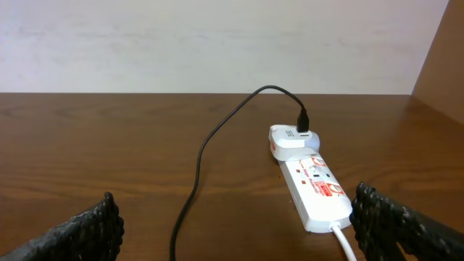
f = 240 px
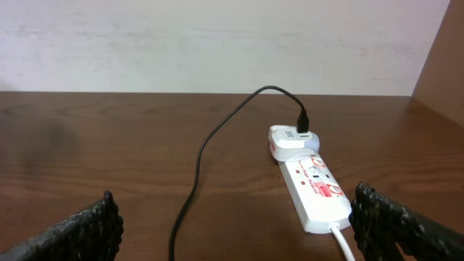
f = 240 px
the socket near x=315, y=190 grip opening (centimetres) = 6.5
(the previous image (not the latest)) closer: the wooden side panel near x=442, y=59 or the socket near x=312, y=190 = socket
